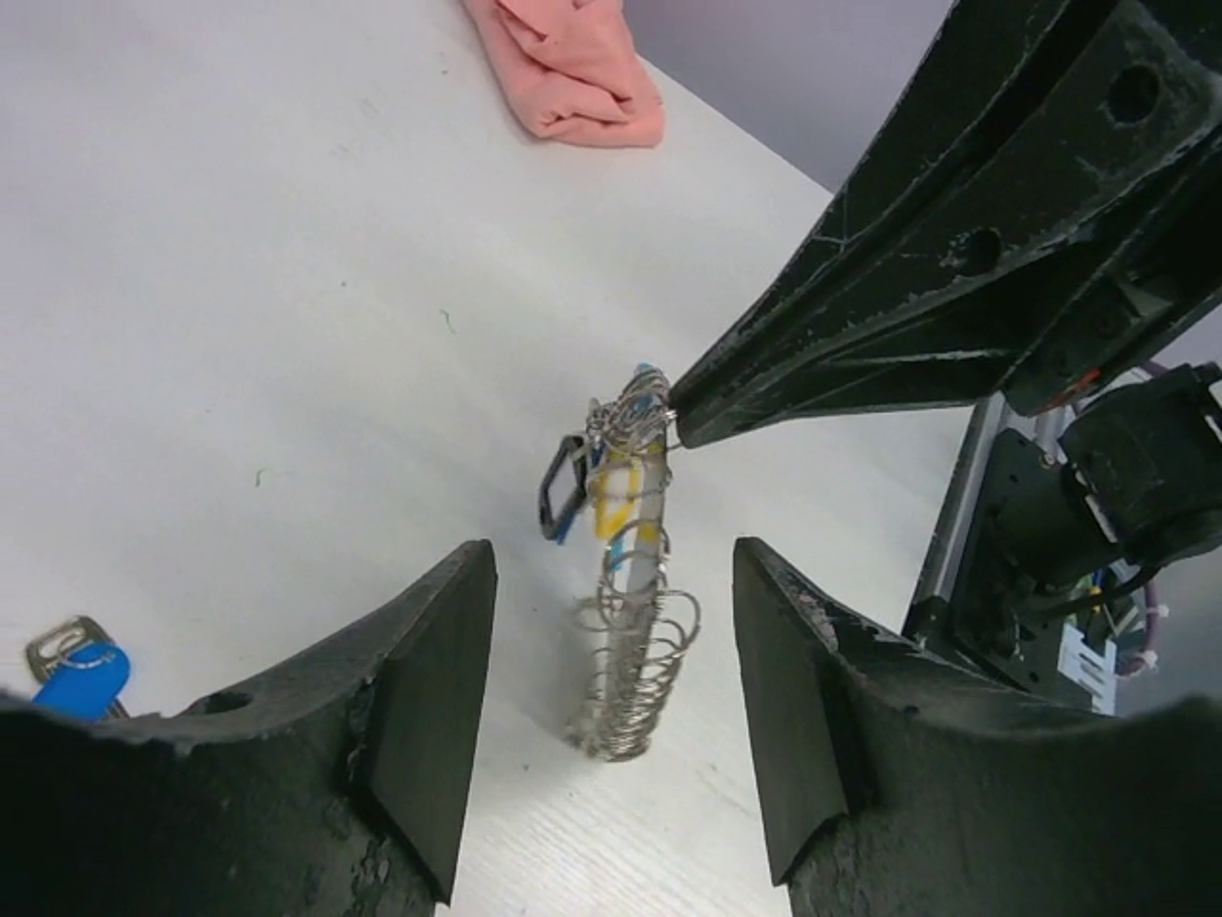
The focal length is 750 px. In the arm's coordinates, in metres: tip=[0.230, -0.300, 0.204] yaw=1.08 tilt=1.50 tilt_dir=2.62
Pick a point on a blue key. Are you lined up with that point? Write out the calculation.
Blue key: at (81, 675)
Spot straight below the gripper: (458, 766)
Offset right in the image ~ -0.138 m
Offset up in the image ~ 0.019 m
Image right, in the arm's axes = (cos(yaw), sin(yaw)) = (cos(1.08), sin(1.08)) = (0.471, 0.882)
Image up, in the arm's axes = (-sin(yaw), cos(yaw)) = (-0.882, 0.471)
Move = offset right * image right + offset up * image up = -0.138 * (0.471, 0.882) + 0.019 * (-0.882, 0.471) = (-0.082, -0.113) m
Goal = tip + move = (0.230, -0.300) + (-0.082, -0.113) = (0.148, -0.413) m
Length of the move = sqrt((-0.082)**2 + (-0.113)**2) = 0.140 m
Lined up (within 0.02 m)? 0.140 >= 0.02, so no
